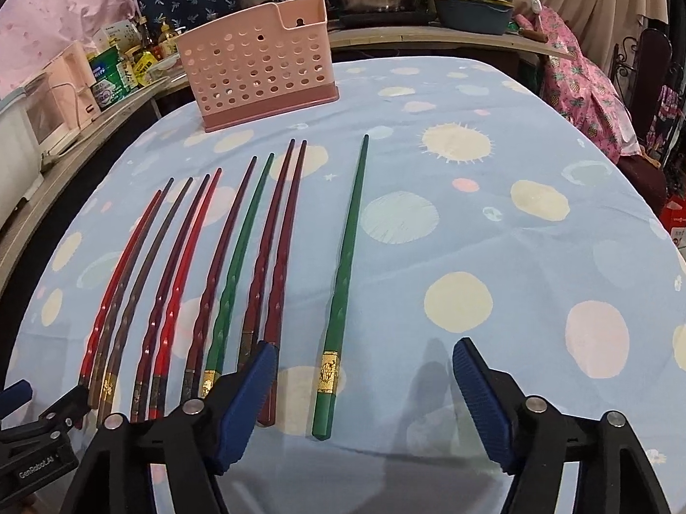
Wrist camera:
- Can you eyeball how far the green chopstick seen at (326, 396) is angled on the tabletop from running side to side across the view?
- 80°.
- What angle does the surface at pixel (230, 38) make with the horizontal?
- 90°.
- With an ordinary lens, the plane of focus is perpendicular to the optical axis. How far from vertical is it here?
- 49°.
